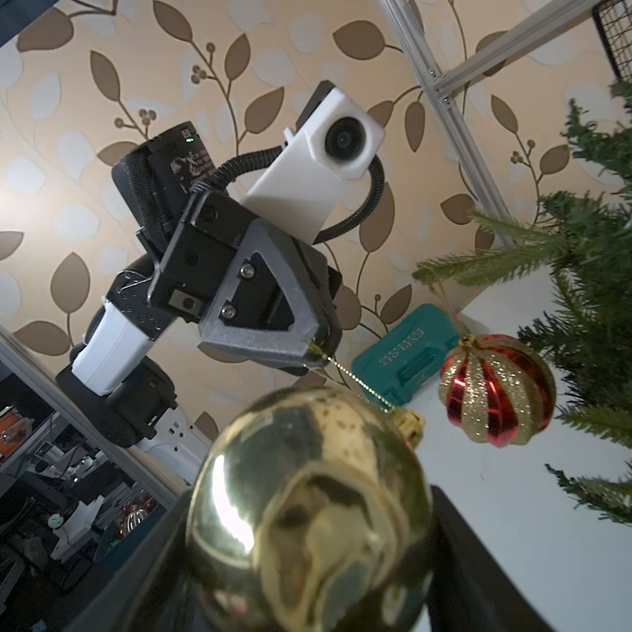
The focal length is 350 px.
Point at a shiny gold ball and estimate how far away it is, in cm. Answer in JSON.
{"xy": [310, 529], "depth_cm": 7.2}
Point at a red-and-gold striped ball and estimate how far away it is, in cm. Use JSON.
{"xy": [496, 386], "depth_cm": 23.4}
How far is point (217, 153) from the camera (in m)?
0.747
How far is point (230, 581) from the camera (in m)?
0.071
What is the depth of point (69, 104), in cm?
66.5
